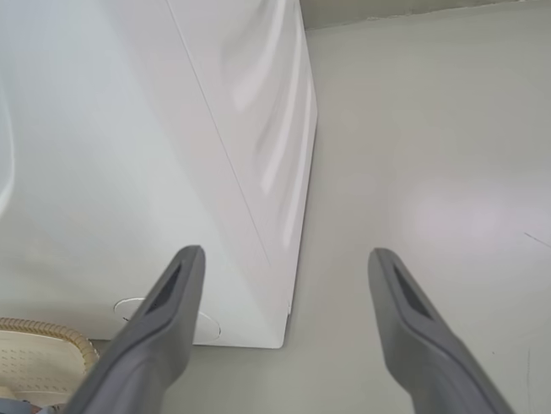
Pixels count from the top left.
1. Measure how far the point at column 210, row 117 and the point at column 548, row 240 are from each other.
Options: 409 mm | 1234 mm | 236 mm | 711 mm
409 mm
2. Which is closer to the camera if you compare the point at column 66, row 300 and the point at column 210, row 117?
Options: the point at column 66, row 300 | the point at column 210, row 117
the point at column 210, row 117
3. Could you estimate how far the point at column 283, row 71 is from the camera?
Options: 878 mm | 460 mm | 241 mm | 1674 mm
460 mm
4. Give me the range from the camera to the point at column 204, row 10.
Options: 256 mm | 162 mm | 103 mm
256 mm
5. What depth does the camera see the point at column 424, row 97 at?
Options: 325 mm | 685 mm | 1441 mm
685 mm
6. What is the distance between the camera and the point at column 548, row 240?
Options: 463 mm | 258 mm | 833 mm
463 mm
